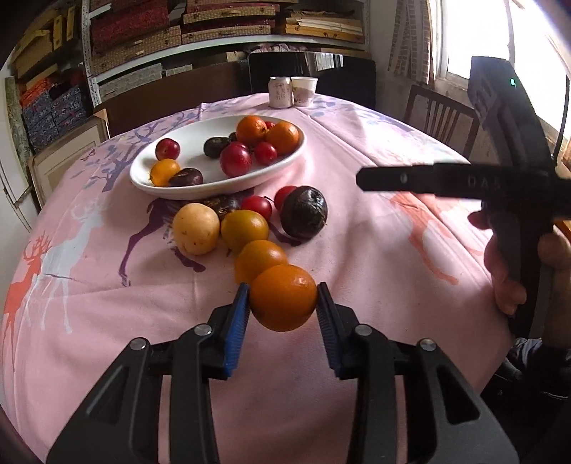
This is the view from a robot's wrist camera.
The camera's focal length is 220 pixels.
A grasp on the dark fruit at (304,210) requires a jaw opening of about 38 mm.
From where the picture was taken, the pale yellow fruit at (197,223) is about 163 mm away.
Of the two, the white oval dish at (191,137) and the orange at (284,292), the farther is the white oval dish.
